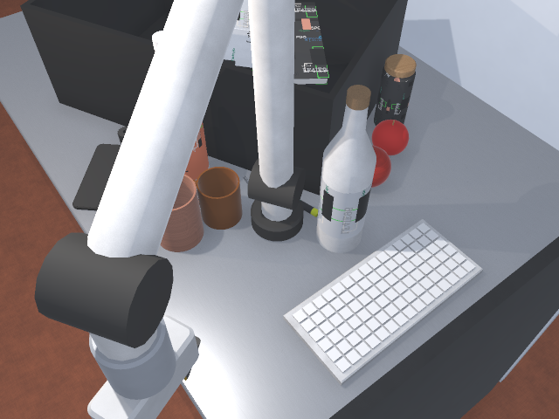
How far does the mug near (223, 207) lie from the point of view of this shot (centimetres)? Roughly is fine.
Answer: 87
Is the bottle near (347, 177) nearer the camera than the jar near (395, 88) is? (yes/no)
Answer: Yes
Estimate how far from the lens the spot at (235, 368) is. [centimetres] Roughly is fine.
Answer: 76
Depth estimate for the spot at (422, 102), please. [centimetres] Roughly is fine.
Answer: 113
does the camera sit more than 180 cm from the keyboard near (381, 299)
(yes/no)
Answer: No
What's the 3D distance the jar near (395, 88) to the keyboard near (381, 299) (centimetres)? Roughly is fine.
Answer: 40
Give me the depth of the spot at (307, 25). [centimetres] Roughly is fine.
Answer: 96
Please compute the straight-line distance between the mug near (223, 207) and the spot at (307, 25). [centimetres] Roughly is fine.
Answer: 37
